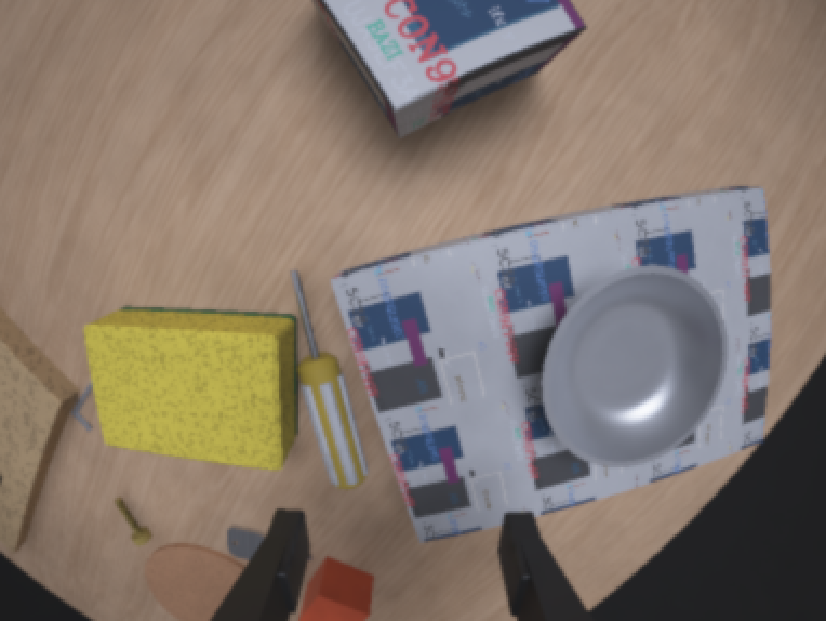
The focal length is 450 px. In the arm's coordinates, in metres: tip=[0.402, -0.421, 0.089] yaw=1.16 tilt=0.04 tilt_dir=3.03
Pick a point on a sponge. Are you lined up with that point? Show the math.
Sponge: at (197, 384)
Going straight down, the gripper lands at: (406, 436)
Gap right in the picture ≈ -0.089 m
Gap up in the picture ≈ 0.029 m
Picture right, in the arm's axes = (cos(yaw), sin(yaw)) = (cos(1.16), sin(1.16)) = (0.399, 0.917)
Picture up, in the arm's axes = (-sin(yaw), cos(yaw)) = (-0.917, 0.399)
Move = gap right × picture right + gap up × picture up = -0.089 × (0.399, 0.917) + 0.029 × (-0.917, 0.399) = (-0.062, -0.070) m
New position = tip + move = (0.402, -0.421) + (-0.062, -0.070) = (0.340, -0.491) m
Length of the move = √((-0.062)² + (-0.070)²) = 0.094 m
Lined up (within 0.02 m)? 0.094 ≥ 0.02, so no
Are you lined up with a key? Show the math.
Key: at (245, 542)
Going straight down, the gripper lands at: (406, 436)
Gap right in the picture ≈ -0.099 m
Gap up in the picture ≈ -0.091 m
Picture right, in the arm's axes = (cos(yaw), sin(yaw)) = (cos(1.16), sin(1.16)) = (0.399, 0.917)
Picture up, in the arm's axes = (-sin(yaw), cos(yaw)) = (-0.917, 0.399)
Move = gap right × picture right + gap up × picture up = -0.099 × (0.399, 0.917) + (-0.091) × (-0.917, 0.399) = (0.044, -0.127) m
New position = tip + move = (0.402, -0.421) + (0.044, -0.127) = (0.446, -0.548) m
Length of the move = √(0.044² + (-0.127)²) = 0.134 m
Lined up (within 0.02 m)? 0.134 ≥ 0.02, so no
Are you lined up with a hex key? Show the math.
Hex key: at (78, 407)
Going straight down, the gripper lands at: (406, 436)
Gap right in the picture ≈ -0.197 m
Gap up in the picture ≈ -0.002 m
Picture right, in the arm's axes = (cos(yaw), sin(yaw)) = (cos(1.16), sin(1.16)) = (0.399, 0.917)
Picture up, in the arm's axes = (-sin(yaw), cos(yaw)) = (-0.917, 0.399)
Move = gap right × picture right + gap up × picture up = -0.197 × (0.399, 0.917) + (-0.002) × (-0.917, 0.399) = (-0.077, -0.181) m
New position = tip + move = (0.402, -0.421) + (-0.077, -0.181) = (0.325, -0.602) m
Length of the move = √((-0.077)² + (-0.181)²) = 0.197 m
Lined up (within 0.02 m)? 0.197 ≥ 0.02, so no
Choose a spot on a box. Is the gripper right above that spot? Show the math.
Box: at (442, 29)
Going straight down, the gripper lands at: (406, 436)
Gap right in the picture ≈ 0.011 m
Gap up in the picture ≈ 0.156 m
Picture right, in the arm's axes = (cos(yaw), sin(yaw)) = (cos(1.16), sin(1.16)) = (0.399, 0.917)
Picture up, in the arm's axes = (-sin(yaw), cos(yaw)) = (-0.917, 0.399)
Move = gap right × picture right + gap up × picture up = 0.011 × (0.399, 0.917) + 0.156 × (-0.917, 0.399) = (-0.139, 0.072) m
New position = tip + move = (0.402, -0.421) + (-0.139, 0.072) = (0.263, -0.349) m
Length of the move = √((-0.139)² + 0.072²) = 0.157 m
Lined up (within 0.02 m)? 0.157 ≥ 0.02, so no
